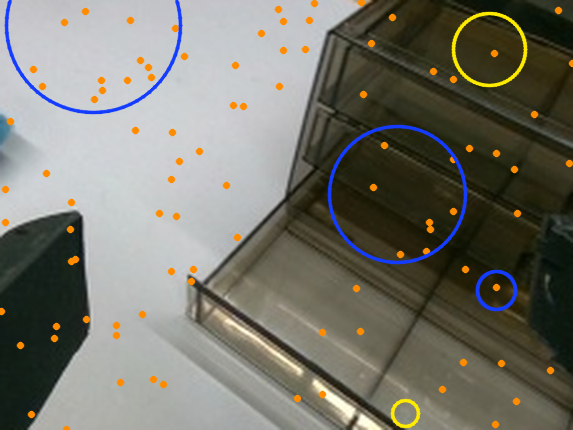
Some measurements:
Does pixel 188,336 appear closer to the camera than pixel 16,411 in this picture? no
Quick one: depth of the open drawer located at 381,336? approximately 9.3 inches
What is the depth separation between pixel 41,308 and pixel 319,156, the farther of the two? approximately 6.4 inches
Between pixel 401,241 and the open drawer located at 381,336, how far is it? approximately 2.2 inches
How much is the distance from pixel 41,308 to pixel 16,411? approximately 0.5 inches
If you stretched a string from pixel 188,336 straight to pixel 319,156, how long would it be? approximately 3.7 inches
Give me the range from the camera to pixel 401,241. approximately 10.7 inches
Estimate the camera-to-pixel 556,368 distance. approximately 9.5 inches
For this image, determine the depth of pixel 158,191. approximately 10.7 inches
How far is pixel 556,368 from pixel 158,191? approximately 7.8 inches
